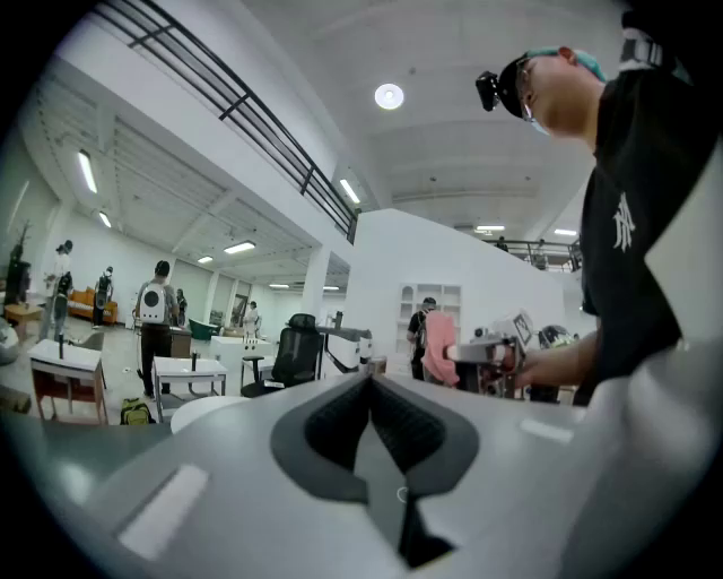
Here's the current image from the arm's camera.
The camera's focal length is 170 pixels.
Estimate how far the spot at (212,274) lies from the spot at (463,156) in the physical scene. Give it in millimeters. 9443 mm
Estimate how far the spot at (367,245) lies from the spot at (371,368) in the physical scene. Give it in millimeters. 2427 mm
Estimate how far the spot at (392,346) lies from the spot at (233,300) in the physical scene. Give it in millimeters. 6086 mm
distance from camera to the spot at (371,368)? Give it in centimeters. 235.7 cm
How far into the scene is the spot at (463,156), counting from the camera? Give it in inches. 155.2 in
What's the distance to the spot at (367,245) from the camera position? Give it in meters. 3.590 m
